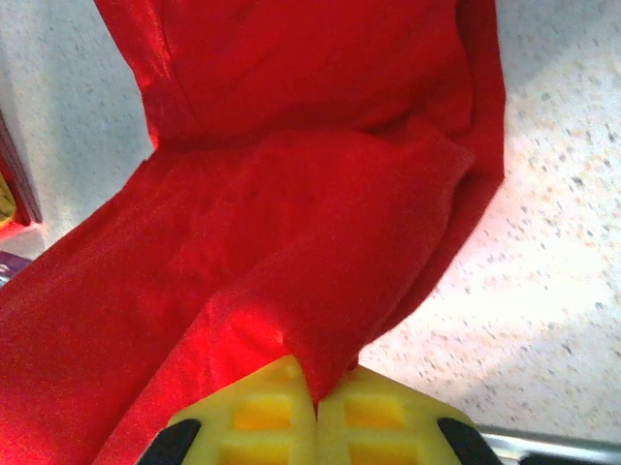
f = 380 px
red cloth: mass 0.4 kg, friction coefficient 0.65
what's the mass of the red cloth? the red cloth has a mass of 0.4 kg.
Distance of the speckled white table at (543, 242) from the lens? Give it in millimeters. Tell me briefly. 198 mm from the camera.
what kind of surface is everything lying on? it's a whitish surface with small dark and brownish speckles.
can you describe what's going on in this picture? a yellow two-fingered gripper is pinching a piece of red fabric near the bottom of the view. the cloth is spread across a pale speckled surface, with some folds in it. part of another red and yellow item peeks in at the left edge.
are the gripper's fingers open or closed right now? they're closed together, pinching a bit of the fabric.
